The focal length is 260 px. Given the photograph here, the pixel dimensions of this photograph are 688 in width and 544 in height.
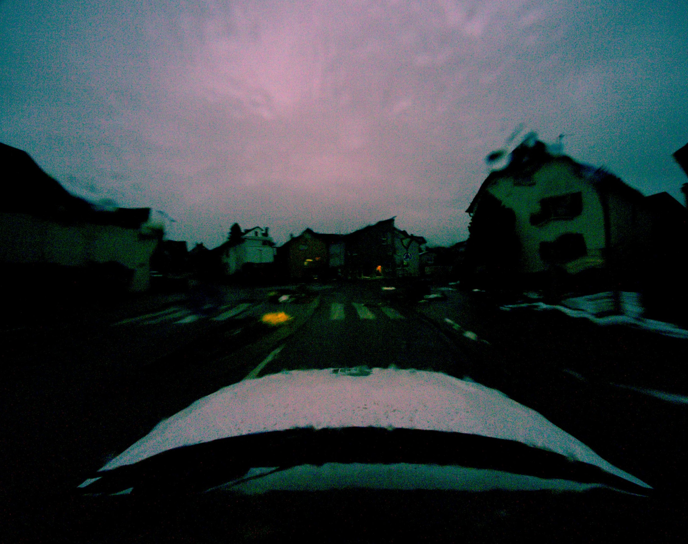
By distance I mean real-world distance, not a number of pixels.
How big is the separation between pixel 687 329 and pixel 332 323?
7550 mm

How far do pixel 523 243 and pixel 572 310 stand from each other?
11914 millimetres

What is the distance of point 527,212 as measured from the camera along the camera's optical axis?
17871 millimetres

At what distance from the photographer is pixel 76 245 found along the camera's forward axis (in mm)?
18168

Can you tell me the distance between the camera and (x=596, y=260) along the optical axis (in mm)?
14896

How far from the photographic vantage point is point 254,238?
42.2m

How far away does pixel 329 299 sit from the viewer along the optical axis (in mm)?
13910

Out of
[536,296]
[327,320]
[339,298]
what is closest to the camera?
[327,320]

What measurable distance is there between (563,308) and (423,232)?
8213 millimetres

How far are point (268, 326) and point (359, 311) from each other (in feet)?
12.6

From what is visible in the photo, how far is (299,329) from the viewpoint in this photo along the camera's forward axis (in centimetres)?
687

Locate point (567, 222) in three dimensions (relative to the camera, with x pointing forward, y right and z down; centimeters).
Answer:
(1599, 1360, -293)

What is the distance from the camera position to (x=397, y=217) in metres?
15.6

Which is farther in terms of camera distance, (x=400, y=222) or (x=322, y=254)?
(x=322, y=254)

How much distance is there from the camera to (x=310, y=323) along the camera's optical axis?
741 centimetres

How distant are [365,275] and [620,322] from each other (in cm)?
3865

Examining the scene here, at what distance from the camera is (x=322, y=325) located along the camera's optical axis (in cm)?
730

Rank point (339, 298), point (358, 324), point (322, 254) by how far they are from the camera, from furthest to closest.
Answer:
point (322, 254)
point (339, 298)
point (358, 324)

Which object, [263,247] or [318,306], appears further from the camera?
[263,247]

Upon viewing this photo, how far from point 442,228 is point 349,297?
6780 millimetres

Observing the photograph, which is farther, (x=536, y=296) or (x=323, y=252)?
(x=323, y=252)

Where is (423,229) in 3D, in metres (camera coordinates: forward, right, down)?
(15.16, 4.42, -2.40)

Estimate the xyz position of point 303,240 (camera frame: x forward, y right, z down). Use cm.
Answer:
(5901, -1042, -672)
